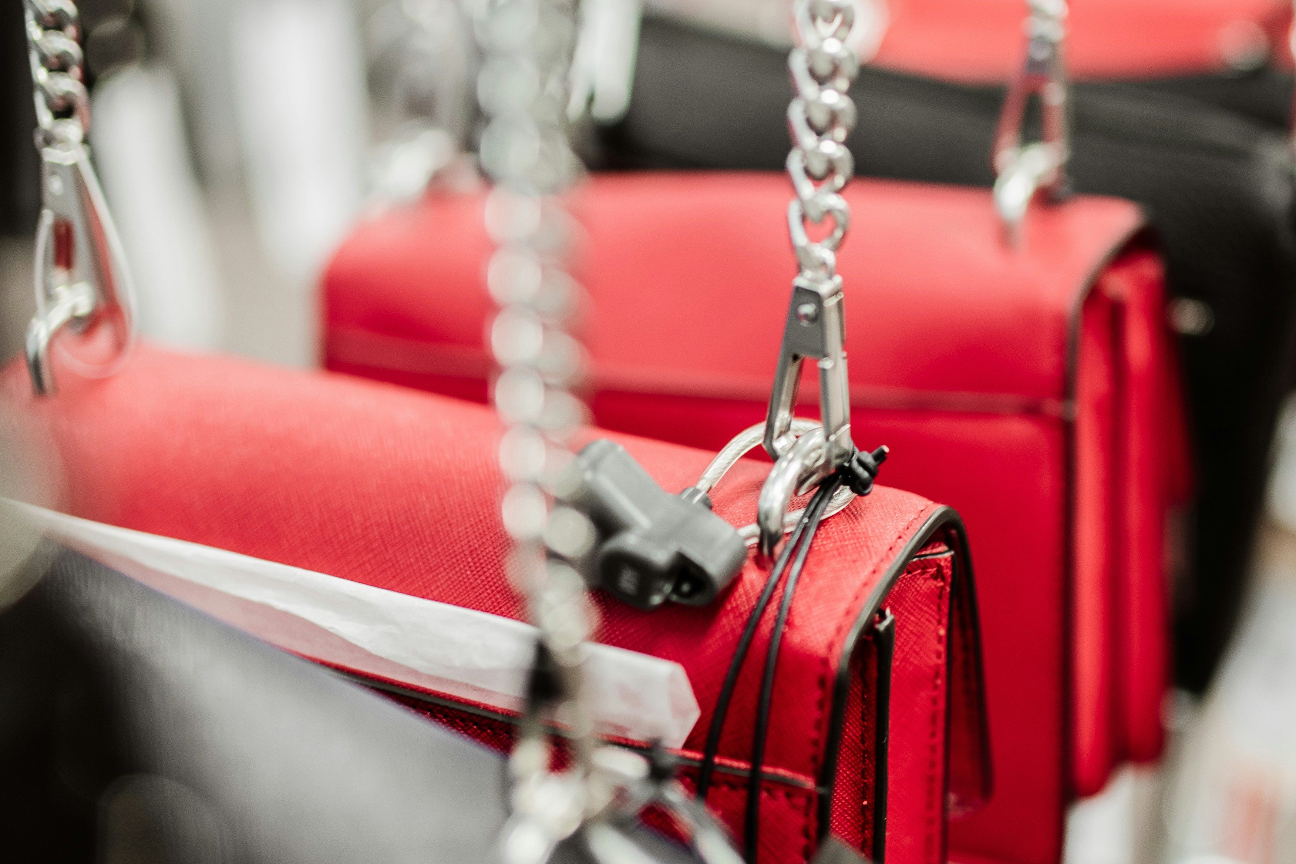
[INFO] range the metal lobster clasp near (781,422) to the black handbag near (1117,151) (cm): 20
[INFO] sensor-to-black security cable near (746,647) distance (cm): 36
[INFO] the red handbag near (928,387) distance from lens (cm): 47
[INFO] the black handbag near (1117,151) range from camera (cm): 55
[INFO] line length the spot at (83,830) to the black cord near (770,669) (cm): 12
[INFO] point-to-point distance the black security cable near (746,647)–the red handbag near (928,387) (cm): 13
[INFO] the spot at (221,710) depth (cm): 34
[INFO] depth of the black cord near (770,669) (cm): 36
